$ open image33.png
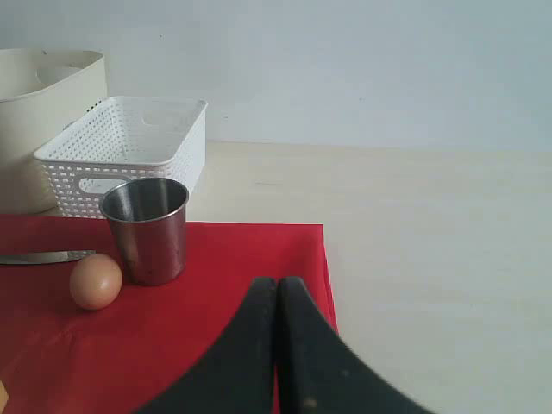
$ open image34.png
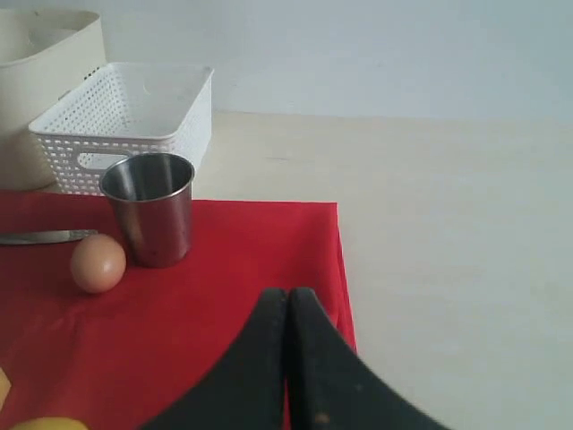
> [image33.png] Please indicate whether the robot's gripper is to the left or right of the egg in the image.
right
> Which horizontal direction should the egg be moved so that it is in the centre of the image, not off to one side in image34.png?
right
